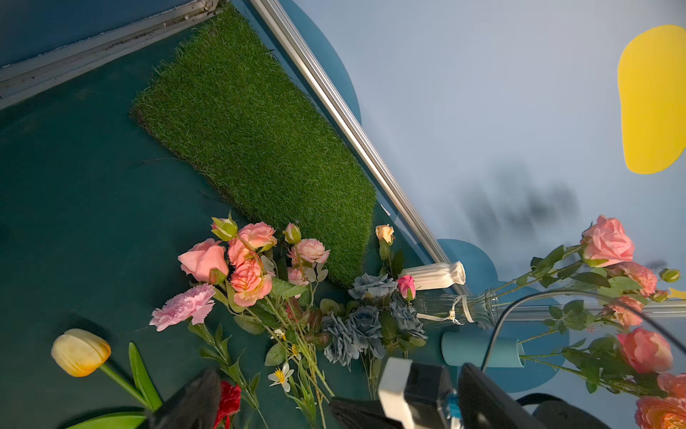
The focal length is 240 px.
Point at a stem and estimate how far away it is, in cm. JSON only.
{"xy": [105, 368], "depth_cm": 24.9}
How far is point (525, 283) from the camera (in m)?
0.48
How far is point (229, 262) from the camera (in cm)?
33.8
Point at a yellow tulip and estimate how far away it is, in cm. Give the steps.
Pixel: (79, 352)
Edge pixels: (63, 334), (97, 368)
Apparent span = sqrt((97 - 63)^2 + (368 - 334)^2) = 48 px
True span: about 4.4 cm
Distance from the camera = focal length * true span / apparent span = 240 * 4.4 / 48 = 22.0 cm
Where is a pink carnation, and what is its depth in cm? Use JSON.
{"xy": [194, 302], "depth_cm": 26.9}
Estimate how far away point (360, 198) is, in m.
0.59
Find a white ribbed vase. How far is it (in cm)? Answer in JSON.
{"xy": [437, 276], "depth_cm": 56.3}
